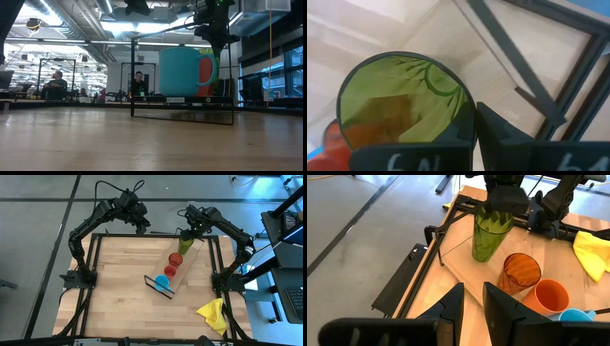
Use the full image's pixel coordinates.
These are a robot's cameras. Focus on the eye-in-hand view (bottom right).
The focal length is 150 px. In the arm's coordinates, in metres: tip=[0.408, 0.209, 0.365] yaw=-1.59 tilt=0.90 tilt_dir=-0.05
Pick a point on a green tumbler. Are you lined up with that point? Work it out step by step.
Green tumbler: pixel (488, 236)
Spot straight below the gripper: (458, 339)
Error right in the picture ≈ 0.064 m
Error up in the picture ≈ 0.203 m
Picture right, in the arm's axes = (cos(yaw), sin(yaw)) = (cos(-1.59), sin(-1.59)) = (-0.019, -1.000)
Picture up, in the arm's axes = (-sin(yaw), cos(yaw)) = (1.000, -0.019)
Move = error right · picture right + error up · picture up = 0.064 · (-0.019, -1.000) + 0.203 · (1.000, -0.019) = (0.202, -0.068) m
Target = tip + move = (0.408, 0.209) + (0.202, -0.068) = (0.610, 0.141) m
Distance to move = √(0.202² + (-0.068)²) = 0.213 m
Lined up (within 0.02 m)? 0.213 ≥ 0.02, so no
